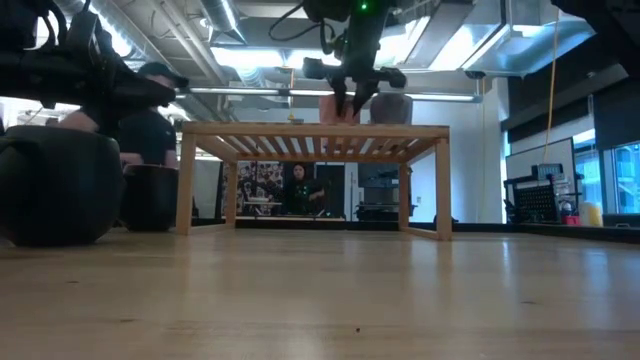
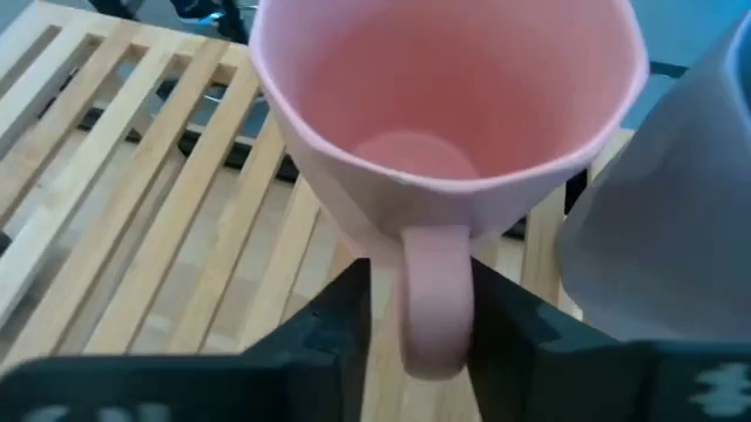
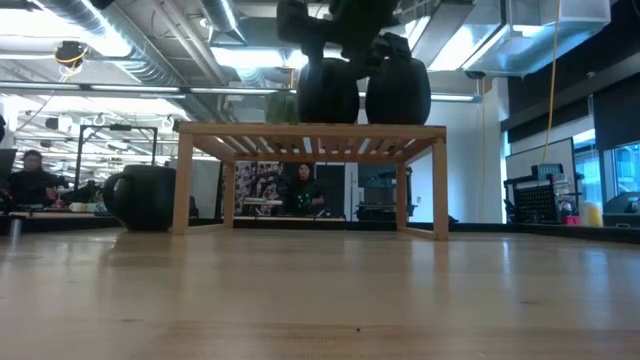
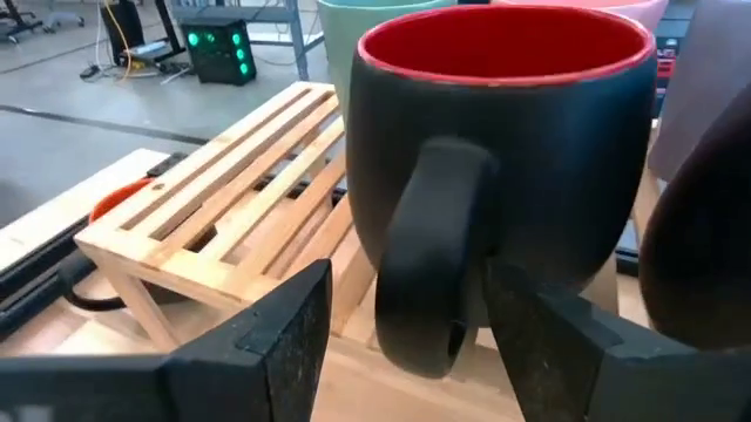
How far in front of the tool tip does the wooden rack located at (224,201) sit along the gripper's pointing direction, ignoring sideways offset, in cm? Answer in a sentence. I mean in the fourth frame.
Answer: The wooden rack located at (224,201) is 13.3 cm ahead.
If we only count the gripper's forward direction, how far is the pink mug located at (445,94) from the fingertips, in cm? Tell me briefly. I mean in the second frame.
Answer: 4.6 cm ahead.
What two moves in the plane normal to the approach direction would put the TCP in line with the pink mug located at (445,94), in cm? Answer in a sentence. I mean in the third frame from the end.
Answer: Go 1.4 cm right and 4.7 cm up.
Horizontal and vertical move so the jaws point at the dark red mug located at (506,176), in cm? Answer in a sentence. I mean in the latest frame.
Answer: Shift it 2.5 cm right and 2.8 cm up.
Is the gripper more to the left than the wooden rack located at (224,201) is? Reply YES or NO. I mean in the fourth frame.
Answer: NO
